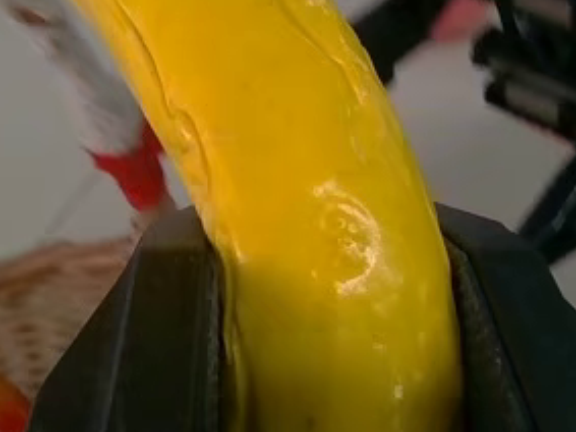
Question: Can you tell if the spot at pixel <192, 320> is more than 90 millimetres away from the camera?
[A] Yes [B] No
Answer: B

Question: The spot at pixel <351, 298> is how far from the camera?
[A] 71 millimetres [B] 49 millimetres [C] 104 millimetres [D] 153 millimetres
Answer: A

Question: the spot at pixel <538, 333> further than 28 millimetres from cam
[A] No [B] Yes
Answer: B

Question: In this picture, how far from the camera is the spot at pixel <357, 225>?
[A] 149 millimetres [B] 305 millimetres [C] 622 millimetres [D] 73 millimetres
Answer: D

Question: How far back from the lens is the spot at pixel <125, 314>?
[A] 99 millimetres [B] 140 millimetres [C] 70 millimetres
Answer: C

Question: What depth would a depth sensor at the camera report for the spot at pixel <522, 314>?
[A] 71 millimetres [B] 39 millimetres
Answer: A

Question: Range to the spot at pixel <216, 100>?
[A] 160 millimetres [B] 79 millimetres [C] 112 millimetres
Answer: B

